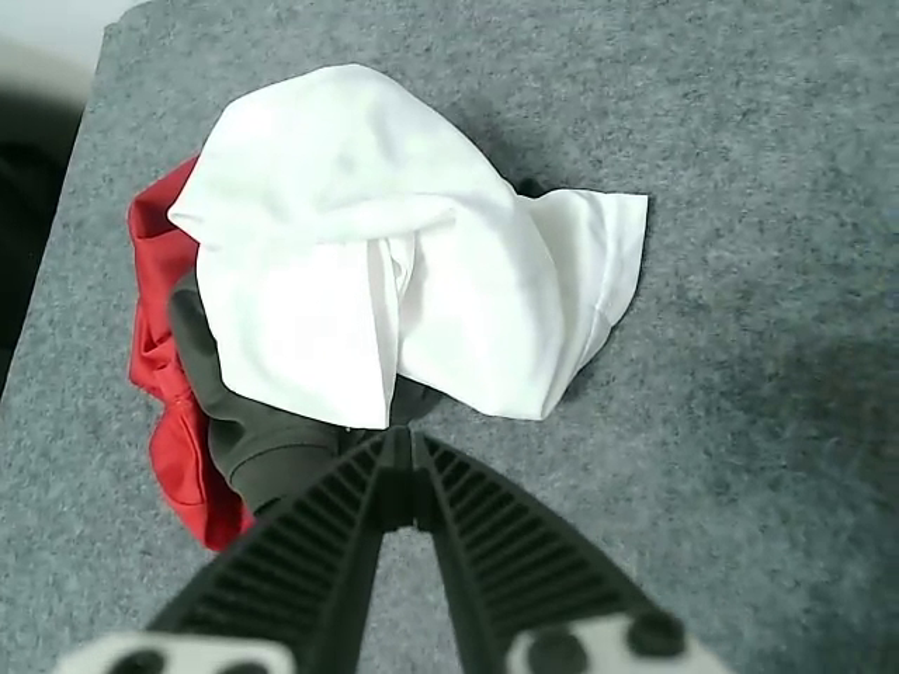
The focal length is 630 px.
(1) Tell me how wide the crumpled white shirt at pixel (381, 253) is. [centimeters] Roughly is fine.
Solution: 18
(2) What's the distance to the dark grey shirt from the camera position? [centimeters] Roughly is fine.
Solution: 26
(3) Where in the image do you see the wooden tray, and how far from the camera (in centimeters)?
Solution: No wooden tray in this image.
